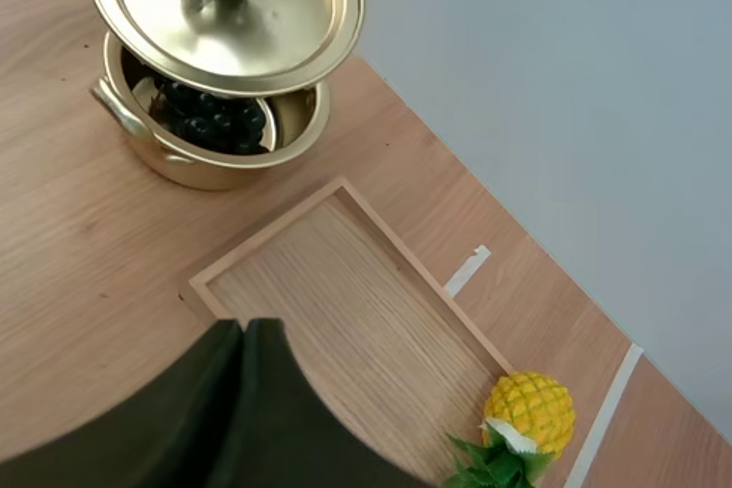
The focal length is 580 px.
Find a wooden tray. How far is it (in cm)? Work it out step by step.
Pixel: (340, 313)
Edges: (263, 228), (446, 434)
Apparent size = sqrt((446 - 263)^2 + (434 - 228)^2) = 276 px
True size: about 19.4 cm
Distance = focal length * true size / apparent size = 580 * 19.4 / 276 = 40.8 cm
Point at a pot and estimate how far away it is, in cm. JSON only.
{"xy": [181, 157], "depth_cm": 37.8}
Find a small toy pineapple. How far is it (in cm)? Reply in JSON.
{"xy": [515, 433], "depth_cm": 36.6}
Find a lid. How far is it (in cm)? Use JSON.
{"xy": [280, 11], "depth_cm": 37.2}
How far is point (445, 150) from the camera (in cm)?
57.0
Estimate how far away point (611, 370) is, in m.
0.507
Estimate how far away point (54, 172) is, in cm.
39.9
